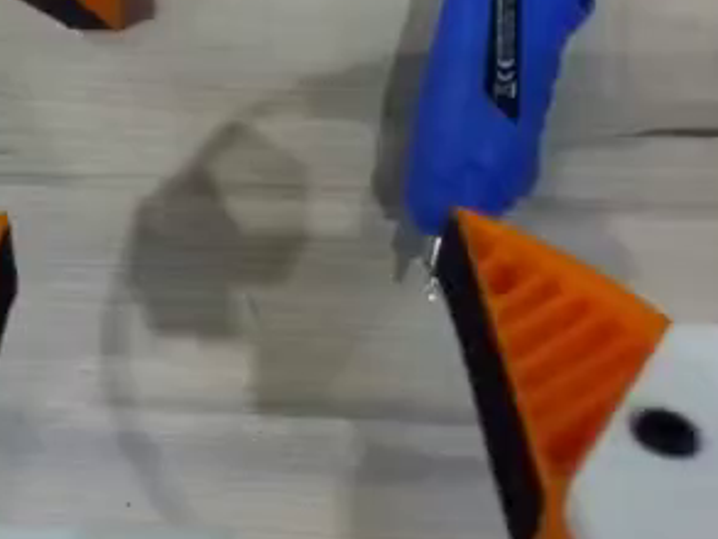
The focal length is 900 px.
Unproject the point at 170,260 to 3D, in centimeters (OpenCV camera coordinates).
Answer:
(-7.7, -0.3, 35.9)

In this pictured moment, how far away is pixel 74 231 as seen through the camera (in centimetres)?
35.5

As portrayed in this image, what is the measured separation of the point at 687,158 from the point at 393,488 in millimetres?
174

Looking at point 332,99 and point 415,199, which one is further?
point 332,99

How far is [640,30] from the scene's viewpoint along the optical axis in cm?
36.1

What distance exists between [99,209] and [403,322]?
13.1 centimetres

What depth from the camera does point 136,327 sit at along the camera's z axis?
36.2 cm

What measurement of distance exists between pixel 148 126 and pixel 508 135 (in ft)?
0.457

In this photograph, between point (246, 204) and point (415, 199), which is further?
point (246, 204)

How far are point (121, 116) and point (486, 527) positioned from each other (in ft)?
0.730

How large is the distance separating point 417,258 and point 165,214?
10.3 centimetres

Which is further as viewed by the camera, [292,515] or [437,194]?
[292,515]

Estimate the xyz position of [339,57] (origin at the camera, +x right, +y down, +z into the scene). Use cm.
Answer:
(-0.8, -8.4, 35.3)

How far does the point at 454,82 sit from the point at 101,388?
0.611ft

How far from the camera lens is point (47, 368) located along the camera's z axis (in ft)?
1.186

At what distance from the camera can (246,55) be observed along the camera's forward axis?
35.0 centimetres

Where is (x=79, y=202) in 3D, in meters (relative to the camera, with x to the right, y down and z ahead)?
(-0.114, -0.027, 0.353)

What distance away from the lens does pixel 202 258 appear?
360mm

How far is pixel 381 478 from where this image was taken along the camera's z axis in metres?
0.378

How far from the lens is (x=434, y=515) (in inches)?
15.03

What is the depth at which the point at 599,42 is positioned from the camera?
1.183 ft
